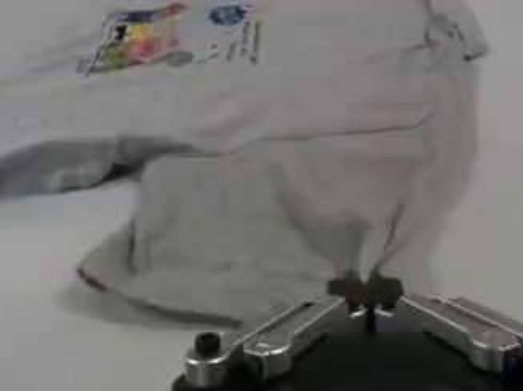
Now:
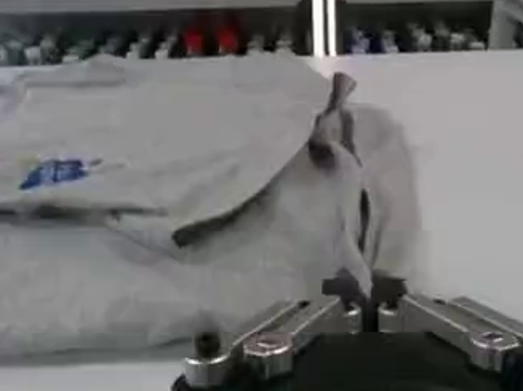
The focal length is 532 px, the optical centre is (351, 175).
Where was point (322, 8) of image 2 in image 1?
out of view
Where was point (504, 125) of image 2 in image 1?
out of view
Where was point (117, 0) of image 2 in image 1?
out of view
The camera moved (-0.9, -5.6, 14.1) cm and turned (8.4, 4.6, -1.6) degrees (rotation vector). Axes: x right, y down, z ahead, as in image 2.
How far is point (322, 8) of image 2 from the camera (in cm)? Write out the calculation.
In image 1: out of view, so can't triangulate
Depth by eye ≈ 112.5 cm
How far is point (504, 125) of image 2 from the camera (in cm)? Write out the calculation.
In image 1: out of view, so can't triangulate
Depth by eye ≈ 39.2 cm
